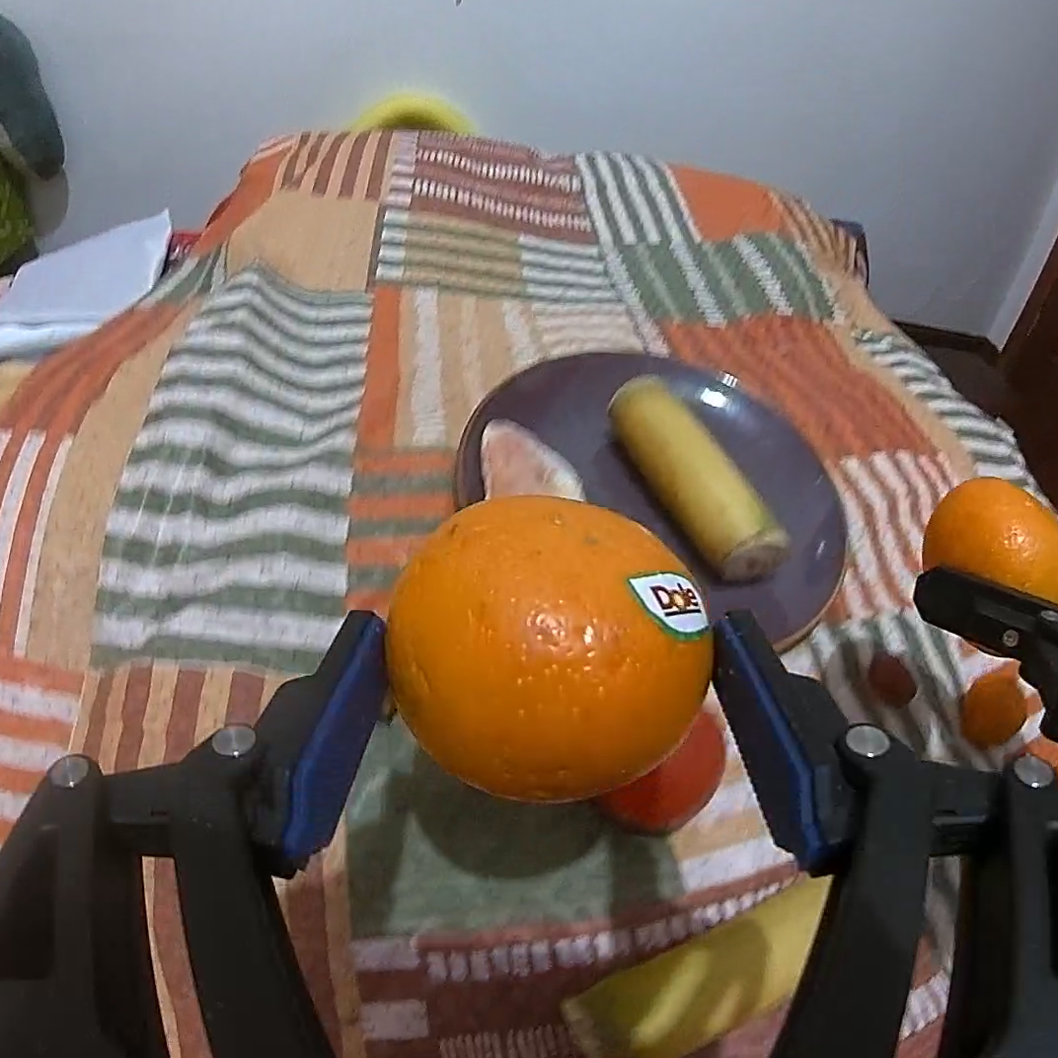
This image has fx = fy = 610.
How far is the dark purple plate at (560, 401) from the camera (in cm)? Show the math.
Actual size ≈ 19.5 cm
Edges: (490, 394), (844, 553)
Size in the image = sqrt((844 - 490)^2 + (553 - 394)^2) = 388 px
Depth = focal length * actual size / size in the image = 610 * 19.5 / 388 = 30.7 cm
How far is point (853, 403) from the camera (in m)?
0.401
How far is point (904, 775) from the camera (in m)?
0.062
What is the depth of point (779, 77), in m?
1.180
